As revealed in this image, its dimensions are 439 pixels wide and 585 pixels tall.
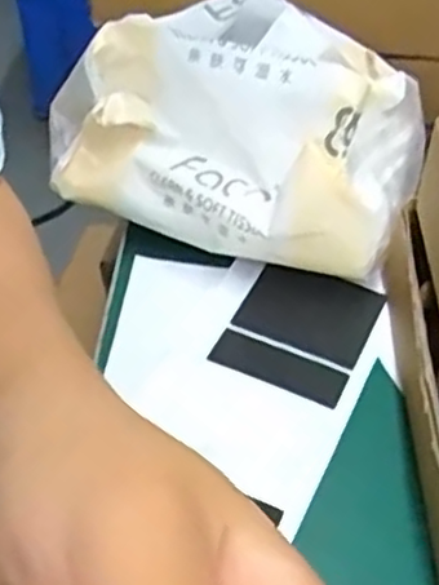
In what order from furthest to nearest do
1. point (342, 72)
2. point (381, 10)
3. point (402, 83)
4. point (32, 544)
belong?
1. point (381, 10)
2. point (402, 83)
3. point (342, 72)
4. point (32, 544)

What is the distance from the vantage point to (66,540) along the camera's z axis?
0.419ft

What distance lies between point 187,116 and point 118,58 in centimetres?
4.2

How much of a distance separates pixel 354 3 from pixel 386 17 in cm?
1.9

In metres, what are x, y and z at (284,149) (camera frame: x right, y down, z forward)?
(0.028, -0.061, 0.348)

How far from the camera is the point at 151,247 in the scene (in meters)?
0.397

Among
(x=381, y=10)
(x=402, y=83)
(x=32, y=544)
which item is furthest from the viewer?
(x=381, y=10)

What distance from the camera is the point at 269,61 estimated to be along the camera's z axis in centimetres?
34.3

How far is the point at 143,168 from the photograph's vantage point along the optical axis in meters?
0.381

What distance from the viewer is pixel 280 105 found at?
344 millimetres

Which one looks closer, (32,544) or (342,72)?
(32,544)

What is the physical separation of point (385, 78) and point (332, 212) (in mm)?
72

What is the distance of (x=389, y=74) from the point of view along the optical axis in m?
0.372

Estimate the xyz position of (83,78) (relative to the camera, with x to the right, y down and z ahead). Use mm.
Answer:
(-62, -97, 378)

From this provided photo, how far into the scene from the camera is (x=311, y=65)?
1.097 ft

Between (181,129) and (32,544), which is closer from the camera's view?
(32,544)

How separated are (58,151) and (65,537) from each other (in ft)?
0.955

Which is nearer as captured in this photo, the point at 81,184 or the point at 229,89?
the point at 229,89

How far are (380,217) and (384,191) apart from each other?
18 millimetres

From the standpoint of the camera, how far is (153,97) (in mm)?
386

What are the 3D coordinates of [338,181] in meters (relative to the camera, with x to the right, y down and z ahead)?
(0.050, -0.046, 0.339)

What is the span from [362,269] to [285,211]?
0.138 ft

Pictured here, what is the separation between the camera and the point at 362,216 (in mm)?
344
